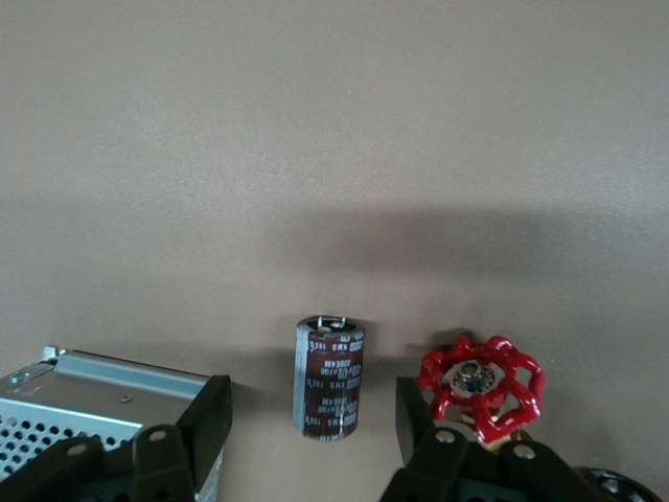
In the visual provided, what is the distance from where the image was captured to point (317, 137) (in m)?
0.182

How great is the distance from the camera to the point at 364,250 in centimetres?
18.6

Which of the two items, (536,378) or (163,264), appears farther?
(163,264)

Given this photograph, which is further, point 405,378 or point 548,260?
point 548,260

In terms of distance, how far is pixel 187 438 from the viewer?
0.118 metres

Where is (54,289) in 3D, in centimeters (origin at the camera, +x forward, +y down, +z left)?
(19.9, 1.7, 14.0)

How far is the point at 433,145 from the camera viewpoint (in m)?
0.179

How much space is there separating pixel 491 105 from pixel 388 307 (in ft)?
0.330

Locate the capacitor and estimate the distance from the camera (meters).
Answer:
(329, 378), 0.165 meters

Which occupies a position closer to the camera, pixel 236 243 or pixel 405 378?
pixel 405 378

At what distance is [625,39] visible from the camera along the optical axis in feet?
0.554

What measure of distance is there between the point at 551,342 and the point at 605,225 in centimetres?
5.8

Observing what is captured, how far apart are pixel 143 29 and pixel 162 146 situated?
5.2 cm

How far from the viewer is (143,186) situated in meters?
0.190

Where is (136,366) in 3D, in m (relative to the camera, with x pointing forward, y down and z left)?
(0.196, 0.054, 0.098)

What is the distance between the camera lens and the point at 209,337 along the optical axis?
196 mm

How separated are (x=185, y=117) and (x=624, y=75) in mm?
192

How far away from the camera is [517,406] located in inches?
5.87
